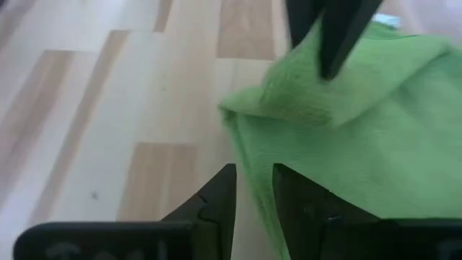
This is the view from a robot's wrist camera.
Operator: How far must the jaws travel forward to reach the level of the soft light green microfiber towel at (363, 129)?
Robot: Estimated 0.041 m.
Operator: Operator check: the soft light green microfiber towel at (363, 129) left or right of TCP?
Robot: I'd say right.
